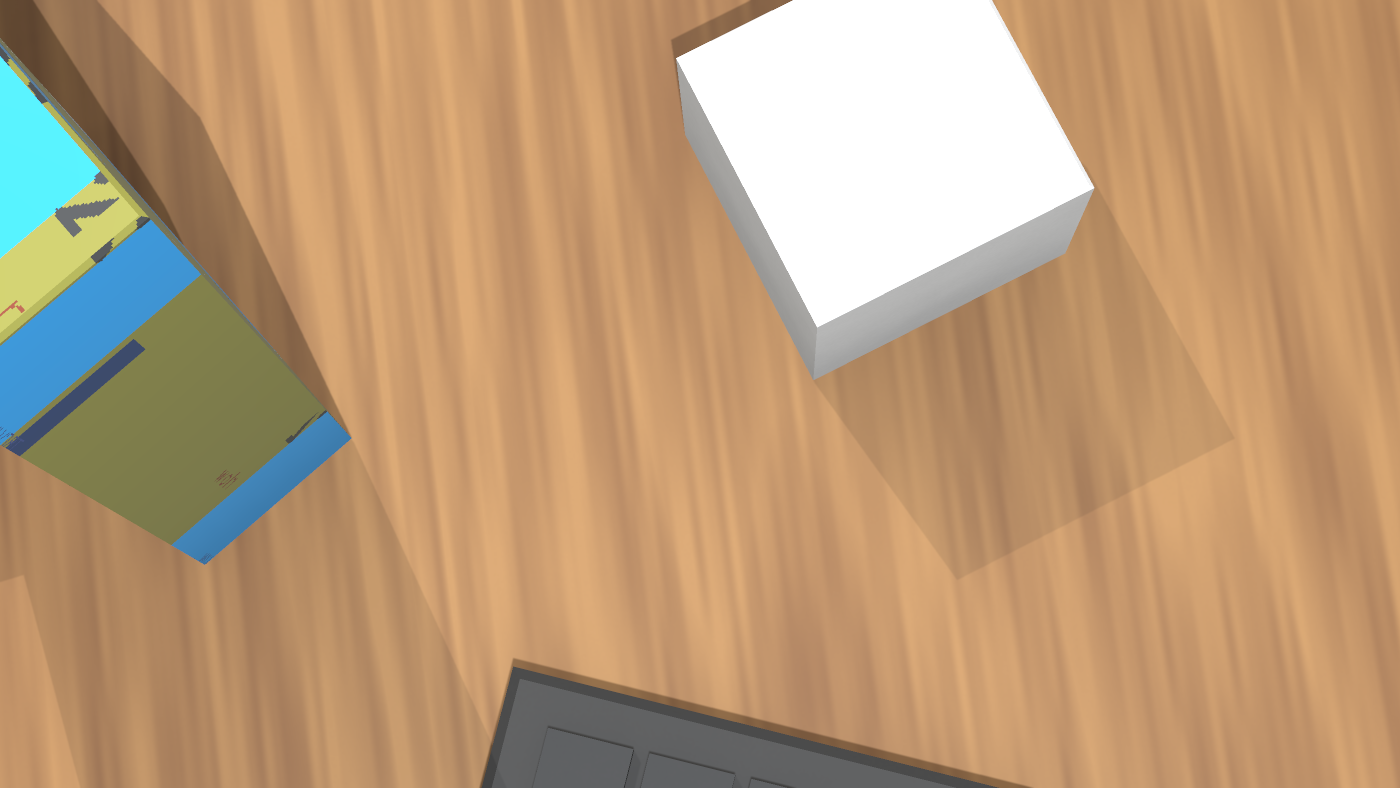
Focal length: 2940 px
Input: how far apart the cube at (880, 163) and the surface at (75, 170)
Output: 174 millimeters
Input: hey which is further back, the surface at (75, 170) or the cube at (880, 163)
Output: The cube at (880, 163)
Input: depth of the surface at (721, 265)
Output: 565 millimeters
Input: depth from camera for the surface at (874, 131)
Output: 513 millimeters
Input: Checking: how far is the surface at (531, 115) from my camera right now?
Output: 571 millimeters
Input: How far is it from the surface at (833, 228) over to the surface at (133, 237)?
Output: 162 millimeters
